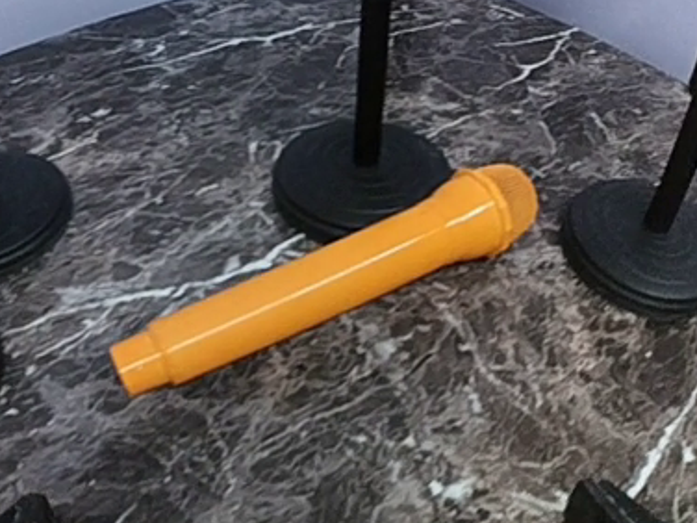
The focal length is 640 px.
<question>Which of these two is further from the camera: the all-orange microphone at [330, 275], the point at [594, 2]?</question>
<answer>The point at [594, 2]</answer>
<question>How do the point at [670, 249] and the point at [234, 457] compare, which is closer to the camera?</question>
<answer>The point at [234, 457]</answer>
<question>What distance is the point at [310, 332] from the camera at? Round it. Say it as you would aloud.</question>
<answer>Thirty-one centimetres</answer>
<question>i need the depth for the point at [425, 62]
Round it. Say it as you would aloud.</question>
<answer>Fifty-two centimetres</answer>
